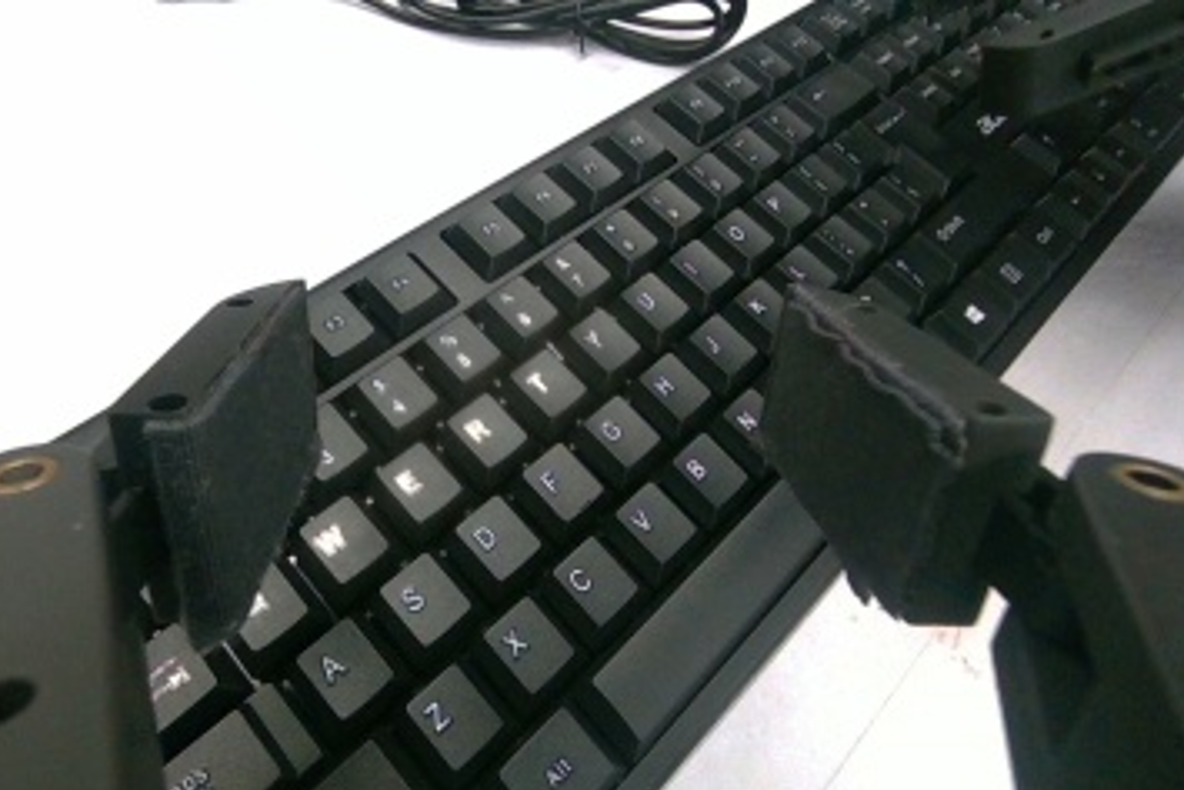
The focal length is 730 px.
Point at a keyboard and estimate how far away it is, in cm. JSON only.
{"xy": [548, 575], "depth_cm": 14.5}
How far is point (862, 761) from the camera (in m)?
0.154
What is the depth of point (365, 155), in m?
0.219
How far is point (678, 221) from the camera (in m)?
0.193
